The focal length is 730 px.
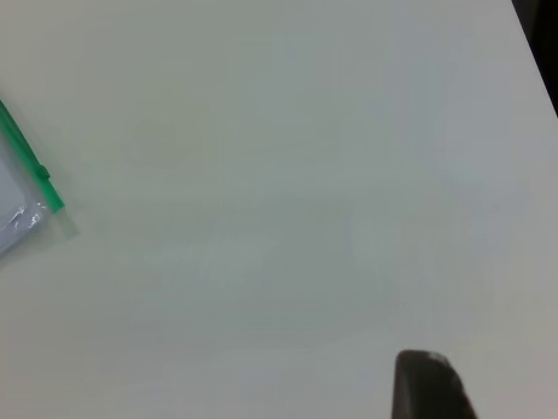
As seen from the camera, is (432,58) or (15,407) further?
(432,58)

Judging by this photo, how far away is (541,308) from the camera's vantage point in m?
0.52

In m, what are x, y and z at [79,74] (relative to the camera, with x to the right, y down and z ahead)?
(-0.172, -0.117, 0.625)

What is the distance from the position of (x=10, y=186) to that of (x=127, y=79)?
5.39 inches

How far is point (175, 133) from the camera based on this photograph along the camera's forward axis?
593 mm

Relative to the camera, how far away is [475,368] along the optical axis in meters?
0.49

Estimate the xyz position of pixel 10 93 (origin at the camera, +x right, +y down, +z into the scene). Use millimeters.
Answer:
(-228, -99, 613)

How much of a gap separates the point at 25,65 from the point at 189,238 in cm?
23.0

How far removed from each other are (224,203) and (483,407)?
0.23m

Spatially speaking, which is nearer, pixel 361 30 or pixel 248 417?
pixel 248 417

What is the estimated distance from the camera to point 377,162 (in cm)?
58.0

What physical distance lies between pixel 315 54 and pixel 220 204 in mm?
171

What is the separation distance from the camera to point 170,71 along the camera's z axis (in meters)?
0.63

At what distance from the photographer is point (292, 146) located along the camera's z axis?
58.7 cm

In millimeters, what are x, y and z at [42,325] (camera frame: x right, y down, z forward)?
(-164, 81, 506)

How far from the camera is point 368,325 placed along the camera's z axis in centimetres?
50.9

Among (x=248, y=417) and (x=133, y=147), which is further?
(x=133, y=147)

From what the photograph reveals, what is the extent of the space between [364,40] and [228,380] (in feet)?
1.07

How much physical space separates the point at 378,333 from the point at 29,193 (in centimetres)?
28.3

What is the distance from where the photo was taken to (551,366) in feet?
1.63

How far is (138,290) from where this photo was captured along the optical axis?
1.708ft
